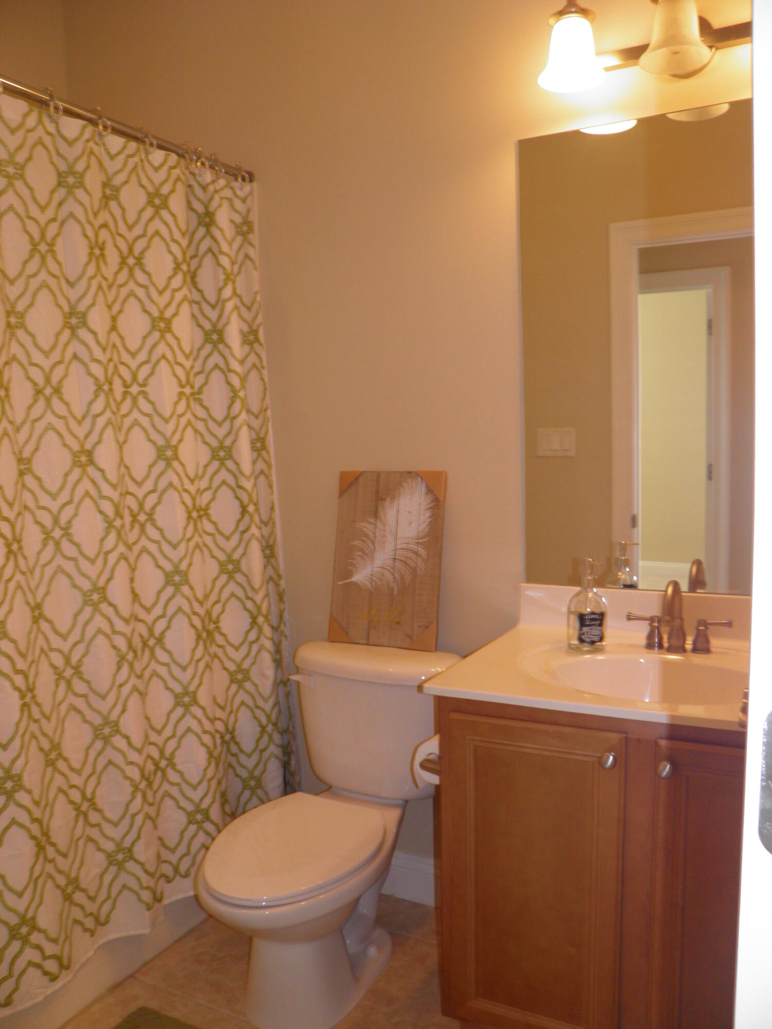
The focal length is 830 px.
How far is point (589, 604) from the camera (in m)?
1.780
